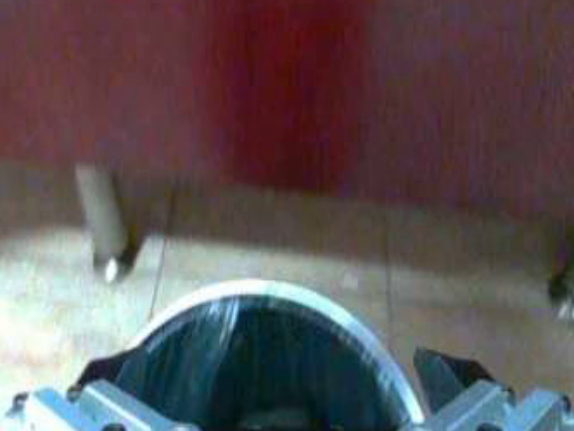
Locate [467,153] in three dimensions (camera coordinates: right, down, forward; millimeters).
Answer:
(167, -44, 533)

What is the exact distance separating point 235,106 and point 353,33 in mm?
119

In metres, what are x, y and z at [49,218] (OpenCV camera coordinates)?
(-0.341, 0.004, 0.784)

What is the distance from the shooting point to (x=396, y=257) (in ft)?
2.572

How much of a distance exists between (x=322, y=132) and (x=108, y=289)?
14.25 inches

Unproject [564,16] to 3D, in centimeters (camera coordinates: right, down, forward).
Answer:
(21.6, -11.7, 44.8)

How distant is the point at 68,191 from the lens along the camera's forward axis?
32.01 inches

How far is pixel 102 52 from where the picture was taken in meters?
0.484

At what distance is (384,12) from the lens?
1.482 feet

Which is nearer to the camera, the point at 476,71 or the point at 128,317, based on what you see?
the point at 476,71

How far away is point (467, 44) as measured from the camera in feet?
1.530

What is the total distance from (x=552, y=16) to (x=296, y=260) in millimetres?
413

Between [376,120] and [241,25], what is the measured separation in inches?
5.53

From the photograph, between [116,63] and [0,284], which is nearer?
[116,63]

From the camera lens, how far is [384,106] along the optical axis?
0.506 m

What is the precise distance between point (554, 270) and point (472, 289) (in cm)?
11.8

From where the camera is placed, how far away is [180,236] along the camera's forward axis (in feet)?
2.562

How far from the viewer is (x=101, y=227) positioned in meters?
0.692

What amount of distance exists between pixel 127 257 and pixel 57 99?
27.4 centimetres

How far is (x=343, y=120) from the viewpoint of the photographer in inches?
20.36

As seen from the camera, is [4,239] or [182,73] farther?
[4,239]
